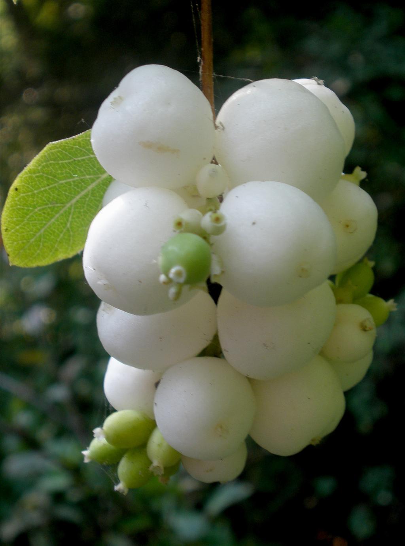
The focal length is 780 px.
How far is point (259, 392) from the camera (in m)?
0.088
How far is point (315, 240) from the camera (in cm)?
7.1
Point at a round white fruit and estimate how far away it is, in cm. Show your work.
Pixel: (280, 137)
Endpoints: (220, 110), (342, 166)
Size in the image = √((342 − 220)² + (166 − 110)²) = 134 px
Real size ≈ 1.3 cm
Distance from the camera = focal length × real size ÷ size in the image = 780 × 1.3 ÷ 134 = 7.6 cm
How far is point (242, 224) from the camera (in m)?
0.070
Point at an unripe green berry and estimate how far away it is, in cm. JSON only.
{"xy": [186, 259], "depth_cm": 6.3}
